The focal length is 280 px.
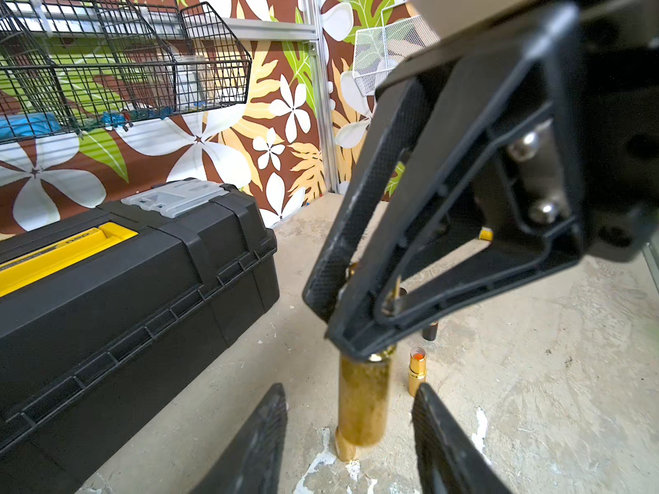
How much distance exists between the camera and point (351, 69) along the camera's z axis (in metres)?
0.71

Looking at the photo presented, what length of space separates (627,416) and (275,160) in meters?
0.74

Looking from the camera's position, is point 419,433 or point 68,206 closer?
point 419,433

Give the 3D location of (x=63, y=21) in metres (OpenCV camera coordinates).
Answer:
(-0.326, -0.261, 0.367)

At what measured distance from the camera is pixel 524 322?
14.24 inches

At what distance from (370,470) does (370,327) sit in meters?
0.25

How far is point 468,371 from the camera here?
12.59 inches

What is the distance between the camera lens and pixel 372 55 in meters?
0.61

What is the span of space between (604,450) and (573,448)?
0.03 meters

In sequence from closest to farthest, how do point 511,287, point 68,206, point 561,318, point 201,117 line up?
1. point 511,287
2. point 561,318
3. point 68,206
4. point 201,117

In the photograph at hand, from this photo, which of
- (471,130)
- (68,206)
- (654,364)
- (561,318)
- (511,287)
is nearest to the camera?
(471,130)

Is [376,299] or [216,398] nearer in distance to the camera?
[376,299]

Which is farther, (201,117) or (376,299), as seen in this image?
(201,117)

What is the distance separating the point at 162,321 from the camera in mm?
307

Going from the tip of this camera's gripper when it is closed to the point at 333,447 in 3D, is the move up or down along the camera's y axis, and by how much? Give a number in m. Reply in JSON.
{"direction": "down", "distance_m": 0.139}

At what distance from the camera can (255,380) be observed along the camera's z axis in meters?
0.36

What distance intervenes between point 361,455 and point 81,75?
0.56 meters

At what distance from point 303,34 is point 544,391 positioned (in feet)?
2.63

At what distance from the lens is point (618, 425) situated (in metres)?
0.25

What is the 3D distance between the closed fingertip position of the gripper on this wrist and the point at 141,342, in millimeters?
279

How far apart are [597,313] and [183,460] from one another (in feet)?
1.75

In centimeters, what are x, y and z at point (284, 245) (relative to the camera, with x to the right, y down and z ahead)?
(-9.7, -0.4, 62.3)

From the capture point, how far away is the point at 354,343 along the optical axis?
2.96 inches

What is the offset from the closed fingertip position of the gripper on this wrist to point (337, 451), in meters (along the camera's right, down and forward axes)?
(0.000, 0.137, 0.177)

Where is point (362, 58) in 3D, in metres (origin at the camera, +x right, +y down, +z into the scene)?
(0.072, -0.377, 0.580)

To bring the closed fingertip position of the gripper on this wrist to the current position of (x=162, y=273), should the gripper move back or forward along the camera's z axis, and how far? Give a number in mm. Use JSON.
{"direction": "forward", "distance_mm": 209}

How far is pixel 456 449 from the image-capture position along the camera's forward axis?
6.4 centimetres
